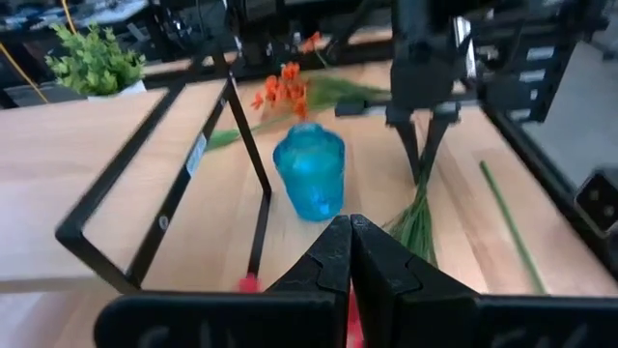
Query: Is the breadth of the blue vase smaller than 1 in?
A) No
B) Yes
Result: A) No
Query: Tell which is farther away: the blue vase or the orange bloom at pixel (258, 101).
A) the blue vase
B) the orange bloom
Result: B) the orange bloom
